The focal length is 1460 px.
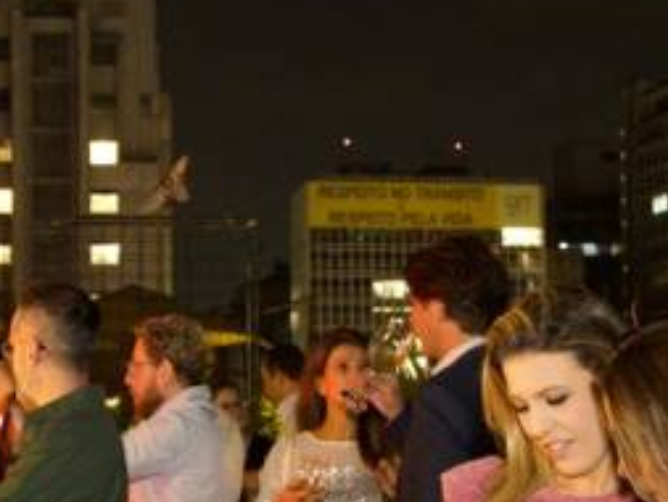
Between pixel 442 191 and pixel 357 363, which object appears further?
pixel 442 191

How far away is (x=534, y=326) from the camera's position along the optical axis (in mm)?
2697

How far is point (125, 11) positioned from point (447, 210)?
22858mm

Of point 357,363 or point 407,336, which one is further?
point 407,336

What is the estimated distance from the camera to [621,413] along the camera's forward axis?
82.6 inches

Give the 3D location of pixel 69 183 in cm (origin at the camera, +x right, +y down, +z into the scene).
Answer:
(-1234, -317, 6780)

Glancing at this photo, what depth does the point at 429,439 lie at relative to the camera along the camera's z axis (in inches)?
149

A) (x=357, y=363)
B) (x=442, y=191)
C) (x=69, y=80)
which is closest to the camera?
(x=357, y=363)

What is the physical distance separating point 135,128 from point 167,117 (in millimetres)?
2596

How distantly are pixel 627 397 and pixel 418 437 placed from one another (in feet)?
5.77

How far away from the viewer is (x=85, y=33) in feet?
223

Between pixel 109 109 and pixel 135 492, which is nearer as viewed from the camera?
pixel 135 492

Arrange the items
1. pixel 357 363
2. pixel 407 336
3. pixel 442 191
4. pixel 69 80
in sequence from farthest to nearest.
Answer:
1. pixel 69 80
2. pixel 442 191
3. pixel 407 336
4. pixel 357 363

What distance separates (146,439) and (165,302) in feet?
25.7

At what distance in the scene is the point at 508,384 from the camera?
8.78ft

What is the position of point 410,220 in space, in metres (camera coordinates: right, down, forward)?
(2.72, -1.08, 53.34)

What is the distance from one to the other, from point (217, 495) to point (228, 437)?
230 mm

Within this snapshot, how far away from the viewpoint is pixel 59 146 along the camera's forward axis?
68.1 metres

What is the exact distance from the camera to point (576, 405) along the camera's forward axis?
2.61 meters

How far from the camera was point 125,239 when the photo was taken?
13.7m

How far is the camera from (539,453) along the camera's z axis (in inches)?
106

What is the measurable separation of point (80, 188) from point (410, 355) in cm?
6080

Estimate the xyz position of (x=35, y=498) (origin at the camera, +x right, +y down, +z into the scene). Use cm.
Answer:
(-83, 68, 397)
